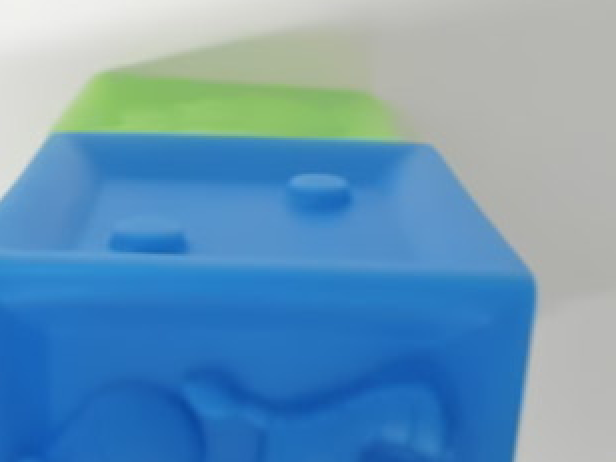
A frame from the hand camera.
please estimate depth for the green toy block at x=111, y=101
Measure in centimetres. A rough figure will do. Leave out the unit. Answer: 18
